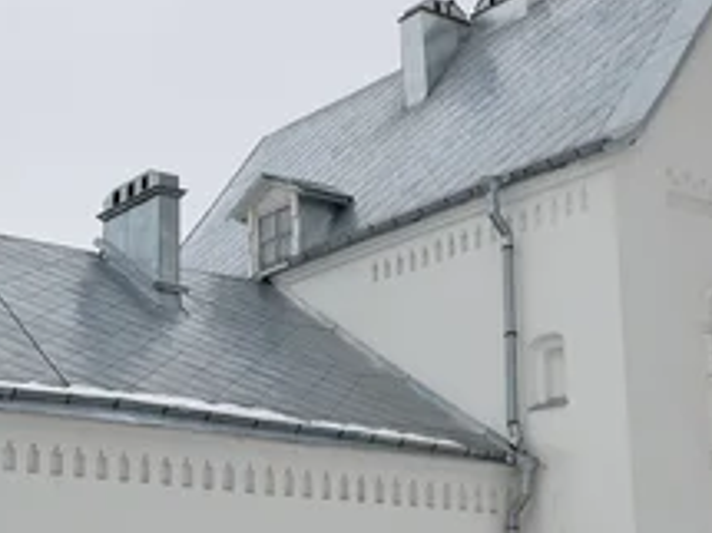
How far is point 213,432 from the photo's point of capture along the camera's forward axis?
1640cm

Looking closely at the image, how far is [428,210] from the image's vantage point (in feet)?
68.2

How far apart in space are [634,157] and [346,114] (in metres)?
8.54

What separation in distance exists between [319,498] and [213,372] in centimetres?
202

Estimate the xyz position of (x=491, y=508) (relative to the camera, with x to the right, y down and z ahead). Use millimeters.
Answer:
(1533, 2729, 18689)

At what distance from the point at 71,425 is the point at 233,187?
13.8 m

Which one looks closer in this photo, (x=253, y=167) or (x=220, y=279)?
(x=220, y=279)

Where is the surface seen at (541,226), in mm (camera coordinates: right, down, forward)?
(2162, -458, 19540)

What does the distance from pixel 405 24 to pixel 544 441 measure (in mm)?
8819

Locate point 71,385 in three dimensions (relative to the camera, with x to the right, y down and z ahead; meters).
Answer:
(-2.74, 1.15, 15.93)

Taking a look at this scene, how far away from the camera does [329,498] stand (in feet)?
56.5

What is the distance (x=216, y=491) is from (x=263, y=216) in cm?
805

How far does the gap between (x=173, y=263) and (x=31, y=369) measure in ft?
16.0

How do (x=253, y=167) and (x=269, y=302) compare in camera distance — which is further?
(x=253, y=167)

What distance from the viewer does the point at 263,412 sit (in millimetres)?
17172

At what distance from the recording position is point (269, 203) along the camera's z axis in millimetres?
23718

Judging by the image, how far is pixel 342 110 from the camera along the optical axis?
26835mm

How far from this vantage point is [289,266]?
22.9 m

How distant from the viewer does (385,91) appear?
1029 inches

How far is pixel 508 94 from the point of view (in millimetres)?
22369
